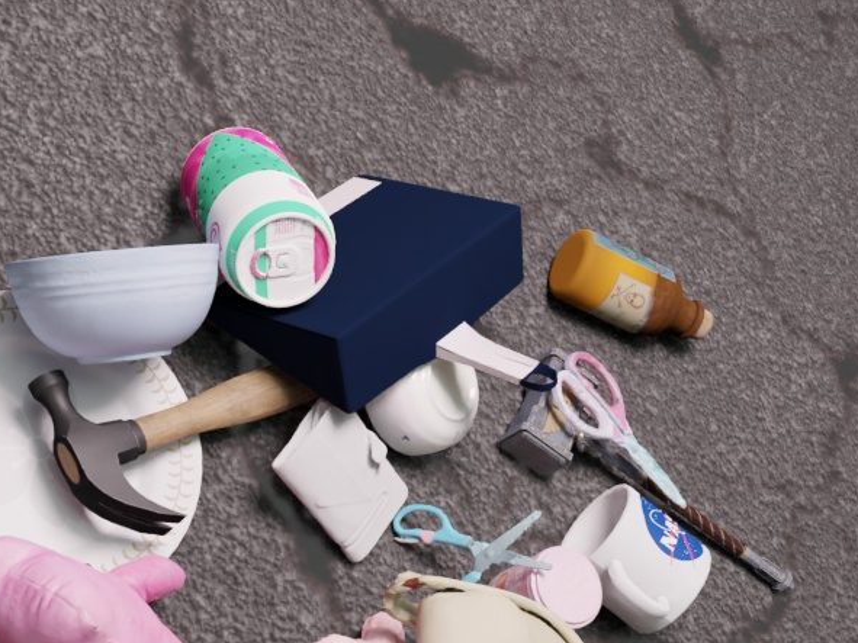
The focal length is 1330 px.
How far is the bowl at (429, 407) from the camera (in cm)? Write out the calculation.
Edge pixels: (381, 439), (476, 374)
True span across the view ≈ 9.4 cm
Span in the image = sqrt((476 - 381)^2 + (439 - 374)^2) = 115 px
Distance from the camera = focal length * true span / span in the image = 1330 * 9.4 / 115 = 108.7 cm
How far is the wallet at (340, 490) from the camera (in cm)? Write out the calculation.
Edge pixels: (300, 422), (389, 526)
True span across the view ≈ 10.5 cm
Span in the image = sqrt((389 - 300)^2 + (526 - 422)^2) = 137 px
Distance from the camera = focal length * true span / span in the image = 1330 * 10.5 / 137 = 101.9 cm
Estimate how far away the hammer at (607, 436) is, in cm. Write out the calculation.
Edge pixels: (501, 437), (793, 581)
True span across the view ≈ 29.1 cm
Span in the image = sqrt((793 - 501)^2 + (581 - 437)^2) = 326 px
Distance from the camera = focal length * true span / span in the image = 1330 * 29.1 / 326 = 118.7 cm
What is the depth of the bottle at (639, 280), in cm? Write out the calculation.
Edge pixels: (555, 255), (708, 332)
True span across the view ≈ 15.9 cm
Span in the image = sqrt((708 - 555)^2 + (332 - 255)^2) = 171 px
Distance from the camera = focal length * true span / span in the image = 1330 * 15.9 / 171 = 123.7 cm
